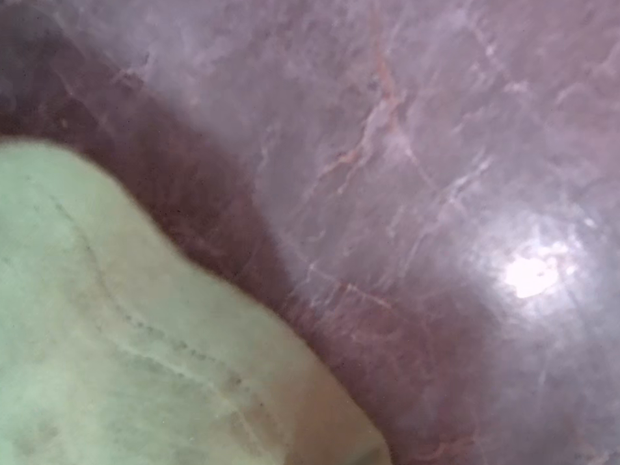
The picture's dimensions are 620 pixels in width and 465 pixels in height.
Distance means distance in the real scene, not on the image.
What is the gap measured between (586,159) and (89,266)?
0.091 metres

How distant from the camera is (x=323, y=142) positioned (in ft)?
0.260

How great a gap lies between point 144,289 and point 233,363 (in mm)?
22

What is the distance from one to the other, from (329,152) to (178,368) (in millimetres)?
50

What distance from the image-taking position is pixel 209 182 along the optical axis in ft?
0.277

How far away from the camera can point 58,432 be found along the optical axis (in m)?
0.093

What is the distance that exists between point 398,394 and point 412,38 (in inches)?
2.44

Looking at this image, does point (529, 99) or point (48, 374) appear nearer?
point (529, 99)

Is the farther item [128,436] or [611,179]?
[128,436]

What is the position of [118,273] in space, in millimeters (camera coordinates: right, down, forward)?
(-36, 8, 86)

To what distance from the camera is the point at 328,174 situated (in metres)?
0.080

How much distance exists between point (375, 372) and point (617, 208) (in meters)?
0.052

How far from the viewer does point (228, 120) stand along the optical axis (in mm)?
82

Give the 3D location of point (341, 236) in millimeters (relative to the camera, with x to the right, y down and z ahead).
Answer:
(6, 1, 81)

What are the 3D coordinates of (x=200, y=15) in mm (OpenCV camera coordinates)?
(-18, -34, 79)

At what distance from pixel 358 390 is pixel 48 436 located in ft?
0.214

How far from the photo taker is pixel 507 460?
0.085 m

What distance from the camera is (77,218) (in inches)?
3.35

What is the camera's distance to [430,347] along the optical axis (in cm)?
8.3

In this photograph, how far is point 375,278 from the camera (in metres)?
0.082
